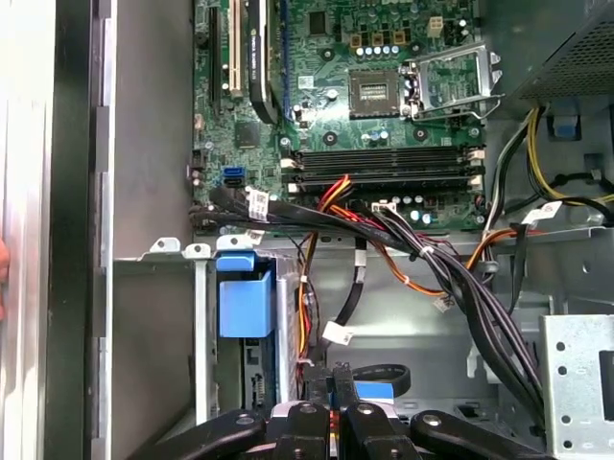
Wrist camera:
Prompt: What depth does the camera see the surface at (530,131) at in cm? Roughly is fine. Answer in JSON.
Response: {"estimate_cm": 29}

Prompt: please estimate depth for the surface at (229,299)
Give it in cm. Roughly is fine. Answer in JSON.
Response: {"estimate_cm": 18}

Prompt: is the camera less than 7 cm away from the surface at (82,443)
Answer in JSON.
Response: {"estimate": false}

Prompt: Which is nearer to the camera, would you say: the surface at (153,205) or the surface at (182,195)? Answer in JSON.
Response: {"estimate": "surface at (153,205)"}

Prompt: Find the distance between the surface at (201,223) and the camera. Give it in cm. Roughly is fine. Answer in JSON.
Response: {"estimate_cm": 32}

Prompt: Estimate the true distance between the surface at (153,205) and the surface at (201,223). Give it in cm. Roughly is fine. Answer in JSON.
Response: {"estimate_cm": 7}

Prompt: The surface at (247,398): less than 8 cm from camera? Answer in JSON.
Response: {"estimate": false}

